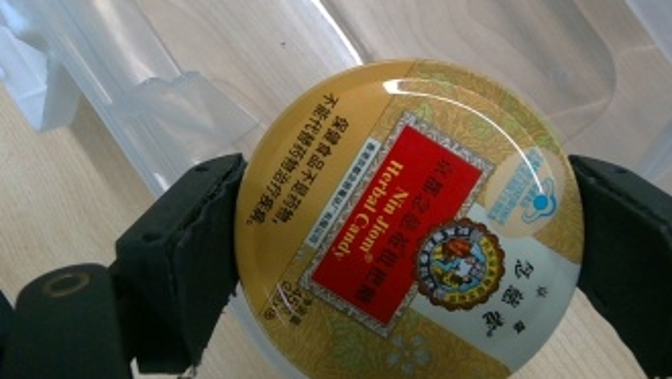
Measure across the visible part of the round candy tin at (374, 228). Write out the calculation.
Real size ≈ 6.4 cm
Endpoints: (237, 228), (581, 228)
Size in the image = 581 − 237 = 344 px
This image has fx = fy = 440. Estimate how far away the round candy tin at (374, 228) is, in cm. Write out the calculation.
Distance = focal length × real size ÷ size in the image = 440 × 6.4 ÷ 344 = 8.2 cm
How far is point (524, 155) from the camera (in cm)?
8.1
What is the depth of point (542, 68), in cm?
21.5
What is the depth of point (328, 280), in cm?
8.1
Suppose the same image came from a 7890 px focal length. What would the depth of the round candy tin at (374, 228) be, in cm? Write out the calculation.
Distance = focal length × real size ÷ size in the image = 7890 × 6.4 ÷ 344 = 146.8 cm
